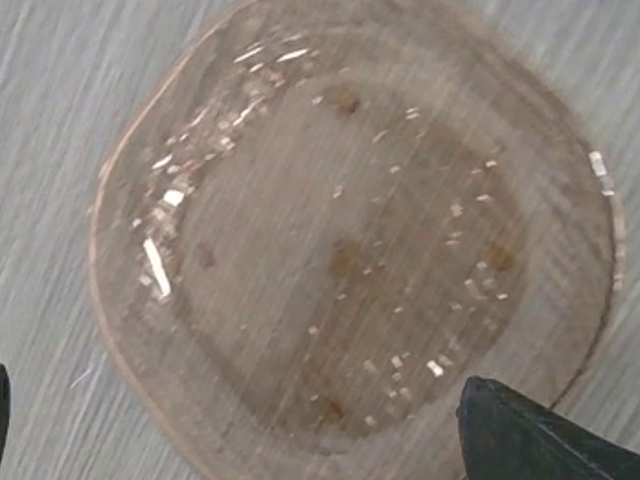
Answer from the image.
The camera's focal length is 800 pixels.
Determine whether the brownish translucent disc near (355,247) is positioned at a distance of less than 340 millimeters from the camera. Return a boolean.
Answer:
True
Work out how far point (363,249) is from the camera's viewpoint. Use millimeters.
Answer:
234
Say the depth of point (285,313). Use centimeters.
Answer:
24
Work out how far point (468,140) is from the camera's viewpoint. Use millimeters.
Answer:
224
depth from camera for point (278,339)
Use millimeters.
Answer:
244
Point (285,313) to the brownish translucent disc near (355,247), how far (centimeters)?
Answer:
3
